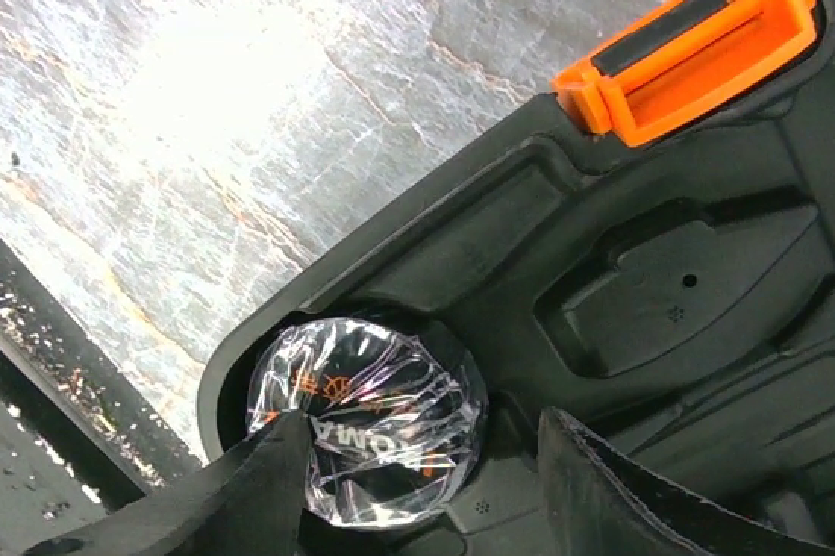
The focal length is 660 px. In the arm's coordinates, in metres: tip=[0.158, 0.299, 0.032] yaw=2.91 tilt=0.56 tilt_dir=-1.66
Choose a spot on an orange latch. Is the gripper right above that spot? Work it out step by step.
Orange latch: at (731, 28)
Where the gripper would land: (422, 422)
Offset right in the image ≈ 0.052 m
Offset up in the image ≈ 0.080 m
Image right, in the arm's axes = (cos(yaw), sin(yaw)) = (cos(2.91), sin(2.91)) = (-0.973, 0.230)
Image up, in the arm's axes = (-sin(yaw), cos(yaw)) = (-0.230, -0.973)
Move = offset right * image right + offset up * image up = 0.052 * (-0.973, 0.230) + 0.080 * (-0.230, -0.973) = (-0.069, -0.066) m
Goal = tip + move = (0.158, 0.299) + (-0.069, -0.066) = (0.089, 0.233) m
Length of the move = sqrt((-0.069)^2 + (-0.066)^2) = 0.095 m
Lined up (within 0.02 m)? 0.095 >= 0.02, so no
